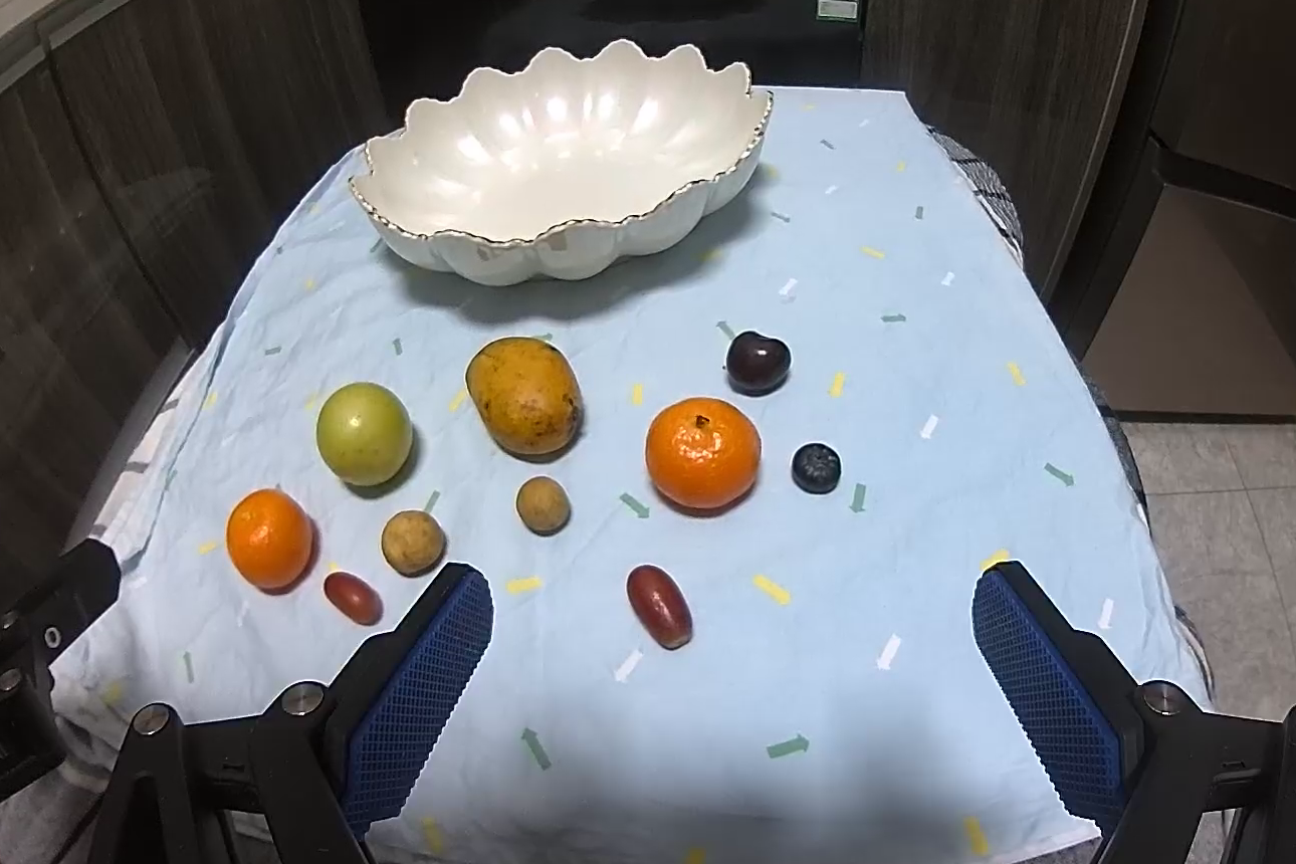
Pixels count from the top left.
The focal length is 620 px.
### Measure the width of the mango at pixel (523,396) from the image. Give it in centimeters.
around 4.7 centimetres

### Identify the one closer to the camera: the empty white scalloped bowl at pixel (562,170) or the green apple at pixel (363,431).
the green apple

### I need the width of the dark cherry at pixel (758,364). Give it in centimeters.
around 2.9 centimetres

### Any idea how far the light blue cloth at pixel (923,502) is from the empty white scalloped bowl at pixel (562,170) in centimeters?
around 35.1 centimetres

### In the actual world, the dark cherry at pixel (758,364) is how far from the blueberry at pixel (815,467) in centimeters?
around 5.8 centimetres

